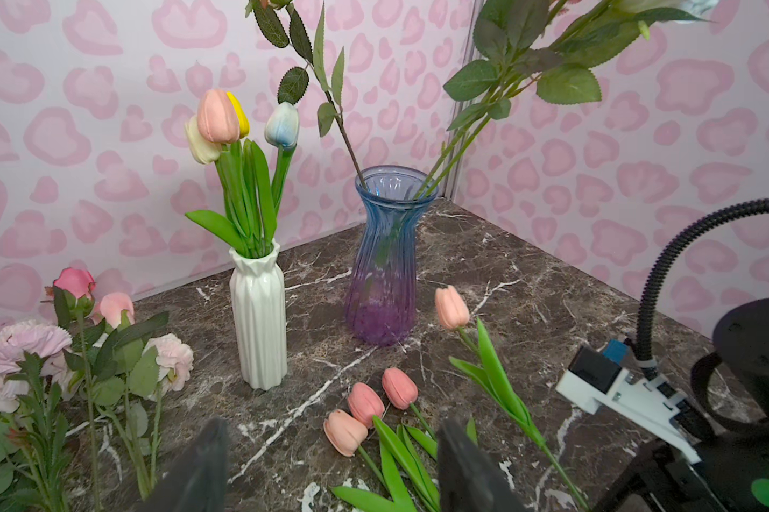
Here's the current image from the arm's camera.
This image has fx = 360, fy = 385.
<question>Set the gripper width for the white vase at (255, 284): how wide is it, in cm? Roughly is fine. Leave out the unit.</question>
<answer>6</answer>
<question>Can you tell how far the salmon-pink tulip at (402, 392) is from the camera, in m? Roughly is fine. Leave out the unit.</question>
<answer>0.42</answer>
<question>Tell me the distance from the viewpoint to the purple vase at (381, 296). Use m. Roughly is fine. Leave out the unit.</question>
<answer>0.48</answer>
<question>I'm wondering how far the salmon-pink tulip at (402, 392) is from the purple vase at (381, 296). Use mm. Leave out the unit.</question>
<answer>112</answer>
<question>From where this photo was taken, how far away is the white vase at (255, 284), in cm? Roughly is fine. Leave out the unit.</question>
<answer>38</answer>
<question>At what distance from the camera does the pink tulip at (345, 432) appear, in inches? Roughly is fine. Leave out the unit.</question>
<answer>15</answer>
